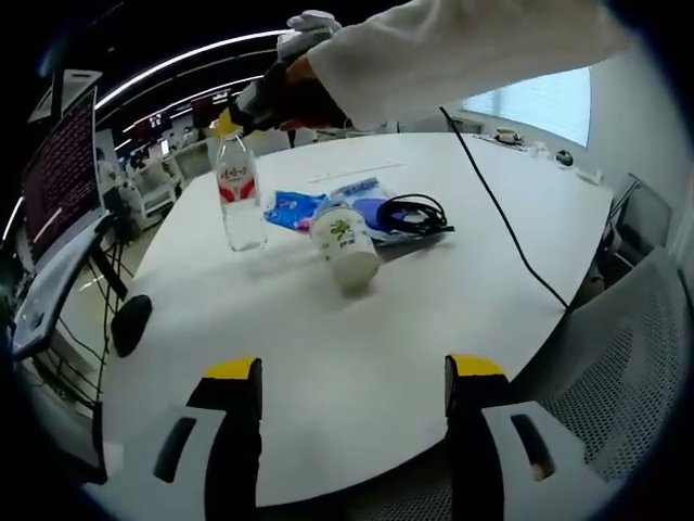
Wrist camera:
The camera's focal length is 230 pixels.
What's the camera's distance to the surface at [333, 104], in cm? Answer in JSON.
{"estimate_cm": 19.1}
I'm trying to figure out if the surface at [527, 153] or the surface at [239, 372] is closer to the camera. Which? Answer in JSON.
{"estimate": "surface at [239, 372]"}
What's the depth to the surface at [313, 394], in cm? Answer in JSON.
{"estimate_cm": 16.5}
